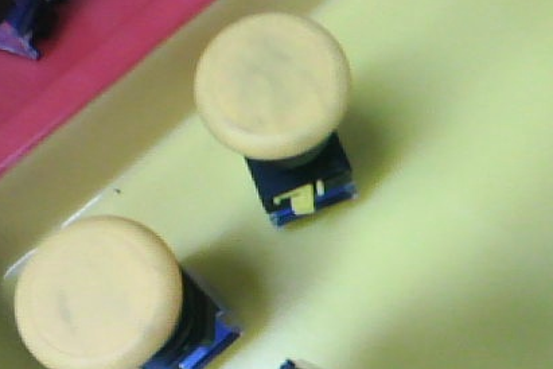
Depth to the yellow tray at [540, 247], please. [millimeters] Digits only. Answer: 223
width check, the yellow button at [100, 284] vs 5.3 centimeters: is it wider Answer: nope
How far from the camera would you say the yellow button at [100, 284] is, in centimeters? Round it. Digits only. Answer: 15
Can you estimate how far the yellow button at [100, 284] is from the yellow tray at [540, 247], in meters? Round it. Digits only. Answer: 0.14
